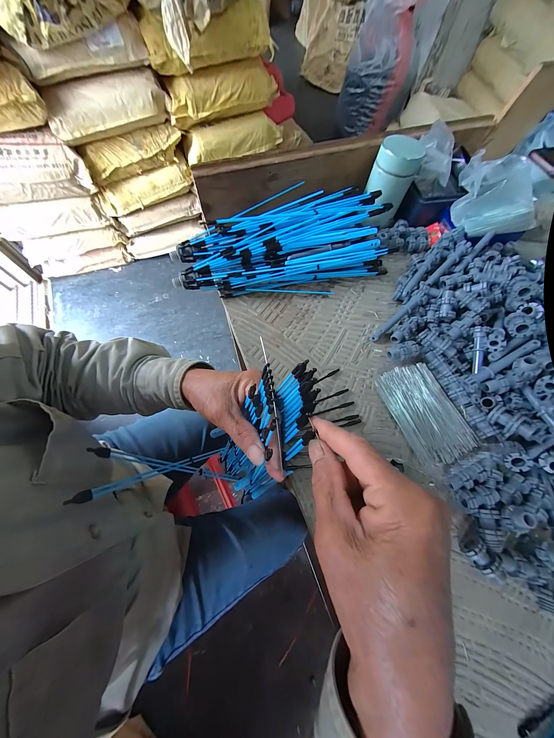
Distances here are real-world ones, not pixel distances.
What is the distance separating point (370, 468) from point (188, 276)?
1.079 ft

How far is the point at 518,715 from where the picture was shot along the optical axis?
0.704 ft

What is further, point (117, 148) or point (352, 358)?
point (117, 148)

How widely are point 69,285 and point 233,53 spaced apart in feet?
3.87

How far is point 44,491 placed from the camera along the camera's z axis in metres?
0.18

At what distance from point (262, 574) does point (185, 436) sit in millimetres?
268

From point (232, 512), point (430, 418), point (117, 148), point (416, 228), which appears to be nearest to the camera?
point (430, 418)

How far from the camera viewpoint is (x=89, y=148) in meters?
0.92

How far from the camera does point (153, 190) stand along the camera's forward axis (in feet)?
3.54

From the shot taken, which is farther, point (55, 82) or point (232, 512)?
point (55, 82)

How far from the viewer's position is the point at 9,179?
87.3cm

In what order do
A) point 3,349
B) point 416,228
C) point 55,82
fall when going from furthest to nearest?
point 55,82, point 416,228, point 3,349

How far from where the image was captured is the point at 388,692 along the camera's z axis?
99 mm

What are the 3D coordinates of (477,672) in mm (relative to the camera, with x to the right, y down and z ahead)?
(181, 275, 225)

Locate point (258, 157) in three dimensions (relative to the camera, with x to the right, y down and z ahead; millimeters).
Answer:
(-26, -297, 349)

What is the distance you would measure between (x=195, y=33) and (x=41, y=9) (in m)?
0.39

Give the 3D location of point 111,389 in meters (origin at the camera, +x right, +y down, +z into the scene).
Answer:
(-0.179, 0.022, 0.269)

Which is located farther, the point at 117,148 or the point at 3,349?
the point at 117,148

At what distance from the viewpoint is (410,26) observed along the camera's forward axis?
1276 millimetres

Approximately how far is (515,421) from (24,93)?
141.3cm

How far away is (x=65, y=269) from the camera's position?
3.982 feet

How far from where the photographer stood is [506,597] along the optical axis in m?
0.25

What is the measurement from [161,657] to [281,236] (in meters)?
0.63
